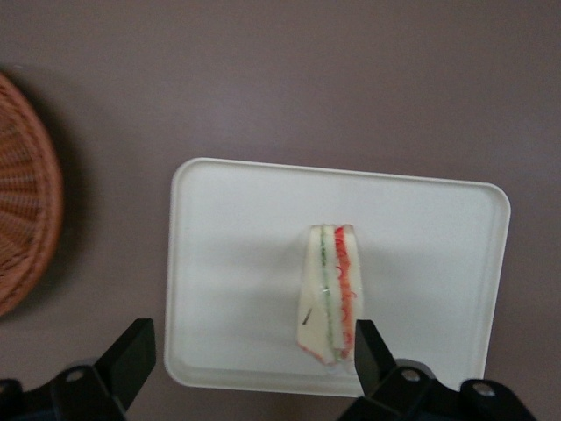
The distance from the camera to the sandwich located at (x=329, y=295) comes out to 0.339 metres.
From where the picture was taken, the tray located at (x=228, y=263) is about 0.384 metres away.
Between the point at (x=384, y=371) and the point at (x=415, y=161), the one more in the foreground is the point at (x=384, y=371).
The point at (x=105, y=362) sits 0.113 metres from the camera.
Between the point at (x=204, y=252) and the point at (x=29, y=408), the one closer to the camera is the point at (x=29, y=408).
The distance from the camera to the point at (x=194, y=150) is 0.371 metres.
